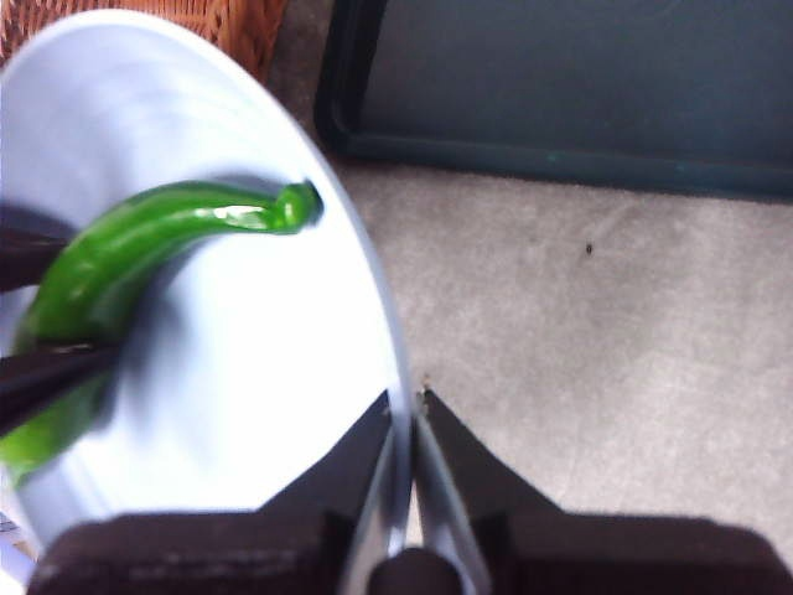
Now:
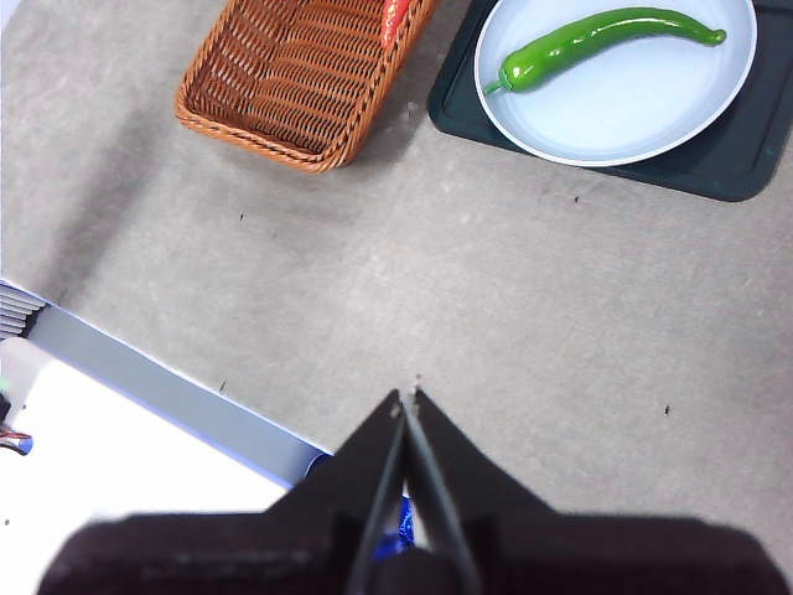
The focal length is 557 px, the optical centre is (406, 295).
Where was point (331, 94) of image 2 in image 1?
hidden
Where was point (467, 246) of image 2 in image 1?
[420, 356]
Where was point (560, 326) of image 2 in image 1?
[601, 503]
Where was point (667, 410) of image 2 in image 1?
out of view
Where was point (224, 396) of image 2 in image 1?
out of view
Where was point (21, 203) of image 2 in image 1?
out of view
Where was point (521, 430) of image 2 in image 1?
out of view
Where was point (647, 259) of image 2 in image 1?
[750, 361]
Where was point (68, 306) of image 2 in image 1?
out of view
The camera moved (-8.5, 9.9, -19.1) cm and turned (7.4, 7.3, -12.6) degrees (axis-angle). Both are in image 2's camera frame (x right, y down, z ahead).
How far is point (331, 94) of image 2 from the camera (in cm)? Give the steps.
Same point in image 1: hidden, so can't triangulate
Estimated depth ≈ 51.2 cm
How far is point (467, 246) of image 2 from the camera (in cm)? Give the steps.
Same point in image 1: (420, 356)
Lens distortion: small
With the camera's turn undone = (420, 356) rotated by (-7.4, -7.3, 12.6) degrees = (327, 424)
Shift in y = 424 − 246 = 178 px
Pixels from centre = 424 − 295 = 129 px
Depth = (focal length × move down − pixels from centre × move ahead) ÷ shift = (557 × 9.9 − 129 × (-19.1)) ÷ 178 = (5514.3 − (-2463.9)) ÷ 178 = 7978.2 ÷ 178 = 44.8 cm
